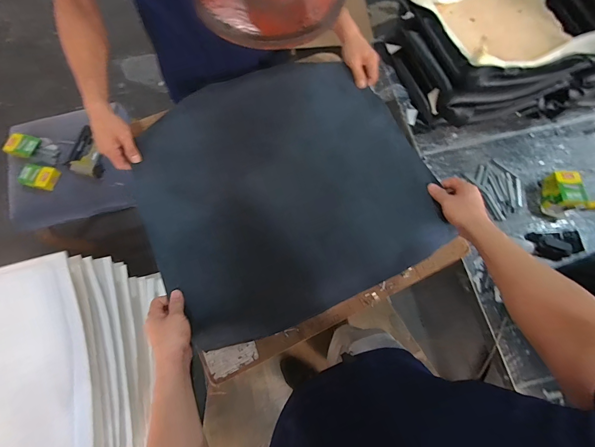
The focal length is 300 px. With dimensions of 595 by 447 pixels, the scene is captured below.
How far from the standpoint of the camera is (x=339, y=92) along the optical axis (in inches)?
26.65

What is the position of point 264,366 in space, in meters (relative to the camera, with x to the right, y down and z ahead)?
(-0.146, 0.618, 1.280)

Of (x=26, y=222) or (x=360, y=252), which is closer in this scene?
(x=360, y=252)

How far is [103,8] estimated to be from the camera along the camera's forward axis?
5.846 feet

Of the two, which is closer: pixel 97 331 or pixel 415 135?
pixel 97 331

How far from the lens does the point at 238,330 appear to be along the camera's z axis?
57.1 cm

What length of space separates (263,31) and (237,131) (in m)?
0.44

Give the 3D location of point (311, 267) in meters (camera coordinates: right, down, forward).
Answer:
(0.028, 0.091, 0.615)

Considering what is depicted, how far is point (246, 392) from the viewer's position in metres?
1.24

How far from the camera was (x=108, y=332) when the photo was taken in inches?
34.13

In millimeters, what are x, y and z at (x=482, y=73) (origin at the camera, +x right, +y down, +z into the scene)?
(544, -440, 886)

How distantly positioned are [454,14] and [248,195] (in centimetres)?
98.1

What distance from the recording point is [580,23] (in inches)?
38.03

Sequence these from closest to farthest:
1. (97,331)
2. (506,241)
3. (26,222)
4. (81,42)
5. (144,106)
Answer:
(506,241) → (81,42) → (97,331) → (26,222) → (144,106)

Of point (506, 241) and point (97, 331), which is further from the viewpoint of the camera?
point (97, 331)

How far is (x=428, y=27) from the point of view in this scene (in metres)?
1.01

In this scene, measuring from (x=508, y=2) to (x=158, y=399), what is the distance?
1441 mm

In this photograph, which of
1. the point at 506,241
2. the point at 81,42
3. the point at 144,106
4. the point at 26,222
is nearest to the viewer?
the point at 506,241

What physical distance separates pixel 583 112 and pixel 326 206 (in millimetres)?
1160

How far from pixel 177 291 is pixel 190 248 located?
0.281 ft

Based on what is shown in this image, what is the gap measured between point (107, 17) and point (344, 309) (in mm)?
2288

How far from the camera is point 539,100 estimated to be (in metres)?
1.10

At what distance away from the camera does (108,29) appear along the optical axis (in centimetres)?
183.4
